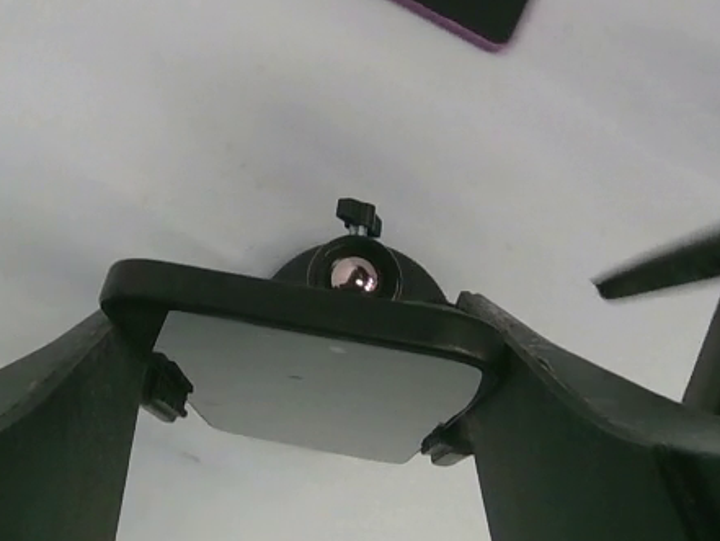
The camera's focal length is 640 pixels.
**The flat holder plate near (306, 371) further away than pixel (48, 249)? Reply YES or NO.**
NO.

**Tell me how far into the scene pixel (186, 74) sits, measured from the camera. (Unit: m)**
0.387 m.

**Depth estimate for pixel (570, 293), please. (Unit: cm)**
40.6 cm.

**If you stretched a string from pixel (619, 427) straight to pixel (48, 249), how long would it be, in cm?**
33.6 cm.

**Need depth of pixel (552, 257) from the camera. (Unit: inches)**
16.1 in.

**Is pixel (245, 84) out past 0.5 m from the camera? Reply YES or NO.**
NO.

